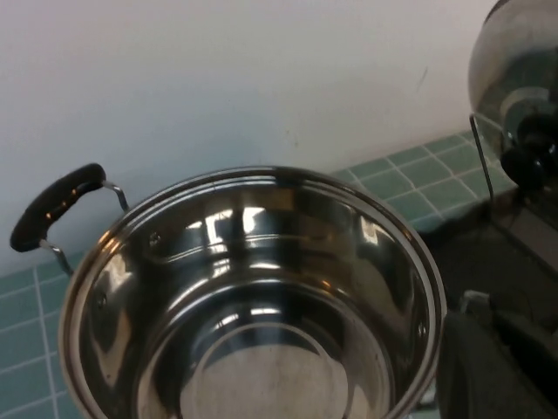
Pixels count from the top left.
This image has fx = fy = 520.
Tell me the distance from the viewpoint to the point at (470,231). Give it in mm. Close to 561 mm.
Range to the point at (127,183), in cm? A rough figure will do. Somewhere near 54 cm.
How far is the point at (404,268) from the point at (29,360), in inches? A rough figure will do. Roughly 13 in in a straight line.
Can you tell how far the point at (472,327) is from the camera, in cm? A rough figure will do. The camera is 10 cm from the point at (472,327).
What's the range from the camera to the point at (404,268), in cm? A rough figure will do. Somewhere near 38 cm.
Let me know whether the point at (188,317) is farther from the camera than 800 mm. No.
